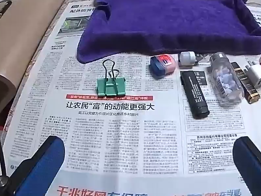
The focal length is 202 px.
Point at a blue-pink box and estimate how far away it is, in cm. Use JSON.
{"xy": [161, 66], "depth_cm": 31.2}
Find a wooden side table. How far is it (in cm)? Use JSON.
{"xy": [15, 36], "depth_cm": 33.5}
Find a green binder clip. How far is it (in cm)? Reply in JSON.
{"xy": [110, 82], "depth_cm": 29.5}
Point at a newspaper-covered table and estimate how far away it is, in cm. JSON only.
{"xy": [120, 147], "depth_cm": 24.7}
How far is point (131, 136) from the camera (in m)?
0.258
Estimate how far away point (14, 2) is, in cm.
43.1
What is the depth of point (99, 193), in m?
0.208
